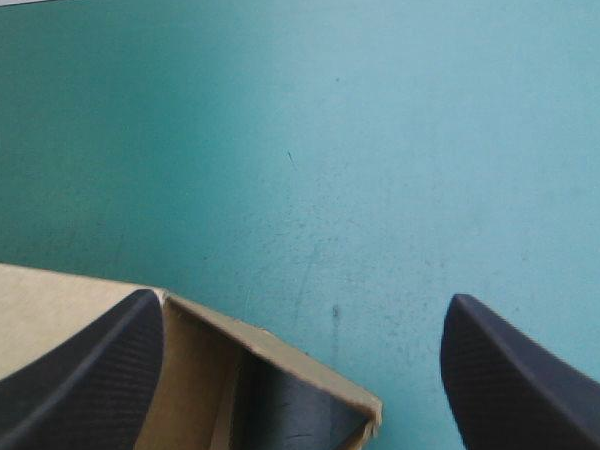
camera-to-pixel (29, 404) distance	73 mm
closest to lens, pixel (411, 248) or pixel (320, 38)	pixel (411, 248)
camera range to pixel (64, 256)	441 mm
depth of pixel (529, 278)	379 mm
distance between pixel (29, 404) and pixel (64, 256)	405 mm
